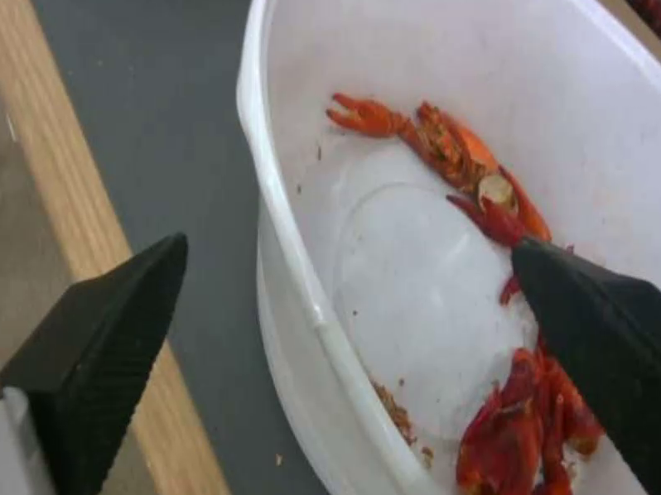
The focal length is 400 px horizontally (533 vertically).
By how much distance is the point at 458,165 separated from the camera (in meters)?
0.236

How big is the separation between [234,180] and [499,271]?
0.149 m

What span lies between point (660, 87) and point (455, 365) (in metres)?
0.144

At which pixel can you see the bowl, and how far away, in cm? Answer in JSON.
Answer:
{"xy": [383, 95], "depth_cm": 23.5}

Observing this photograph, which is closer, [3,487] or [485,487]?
[3,487]

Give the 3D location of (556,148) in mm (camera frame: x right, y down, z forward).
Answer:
(128, -42, 231)

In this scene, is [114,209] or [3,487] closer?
[3,487]

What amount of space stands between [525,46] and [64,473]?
24.1 centimetres

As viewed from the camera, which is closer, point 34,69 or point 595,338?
point 595,338

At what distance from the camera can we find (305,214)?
208mm

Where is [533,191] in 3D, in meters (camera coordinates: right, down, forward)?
(0.120, -0.025, 0.241)

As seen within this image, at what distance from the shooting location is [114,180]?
0.181 m

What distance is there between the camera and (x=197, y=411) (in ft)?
0.509

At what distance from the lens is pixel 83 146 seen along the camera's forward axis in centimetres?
18.2

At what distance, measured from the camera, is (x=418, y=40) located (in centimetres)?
22.0

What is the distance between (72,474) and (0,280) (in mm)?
1067

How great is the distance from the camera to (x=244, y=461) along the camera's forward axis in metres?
0.153

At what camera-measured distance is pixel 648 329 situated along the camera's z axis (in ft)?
0.269
